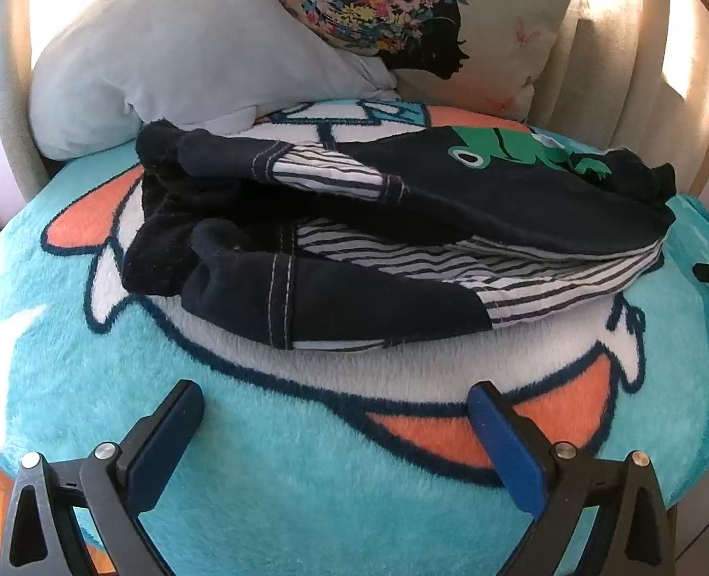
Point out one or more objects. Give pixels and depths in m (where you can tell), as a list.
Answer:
- floral cushion (415, 18)
- turquoise fleece blanket (263, 458): 0.089 m
- grey plush pillow (176, 64): 0.181 m

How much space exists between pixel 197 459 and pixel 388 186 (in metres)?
0.114

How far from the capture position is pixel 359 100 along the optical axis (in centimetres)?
28.4

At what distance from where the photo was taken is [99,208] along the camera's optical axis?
168 mm

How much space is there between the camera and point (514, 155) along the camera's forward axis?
8.23 inches

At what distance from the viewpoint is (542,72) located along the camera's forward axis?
10.25 inches

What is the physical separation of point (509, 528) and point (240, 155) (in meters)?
0.165

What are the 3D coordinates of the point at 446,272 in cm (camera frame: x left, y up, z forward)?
(-3.8, 0.6, 12.3)

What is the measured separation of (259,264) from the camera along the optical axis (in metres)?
0.095

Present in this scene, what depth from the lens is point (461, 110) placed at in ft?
0.950

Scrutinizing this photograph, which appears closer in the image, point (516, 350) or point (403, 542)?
point (403, 542)

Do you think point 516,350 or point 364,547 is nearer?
point 364,547

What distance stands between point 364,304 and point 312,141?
17.9cm

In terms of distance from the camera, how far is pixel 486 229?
113 mm

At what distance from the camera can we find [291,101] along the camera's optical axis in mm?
261

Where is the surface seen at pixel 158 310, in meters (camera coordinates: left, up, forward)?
(0.089, -0.010, 0.121)

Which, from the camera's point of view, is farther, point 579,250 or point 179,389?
point 579,250

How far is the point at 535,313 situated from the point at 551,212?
0.303 ft
